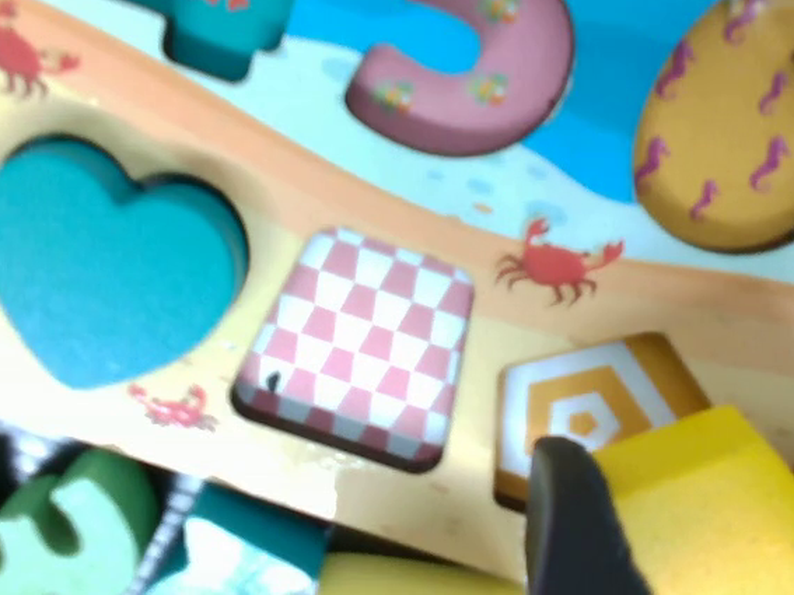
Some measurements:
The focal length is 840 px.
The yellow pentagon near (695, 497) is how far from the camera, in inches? It's roughly 3.8 in from the lens.
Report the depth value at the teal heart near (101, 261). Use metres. 0.100 m or so.
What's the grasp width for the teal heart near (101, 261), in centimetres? I'd say 2.9 cm.
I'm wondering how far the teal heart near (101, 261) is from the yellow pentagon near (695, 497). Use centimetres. Straight line: 7.4 cm.
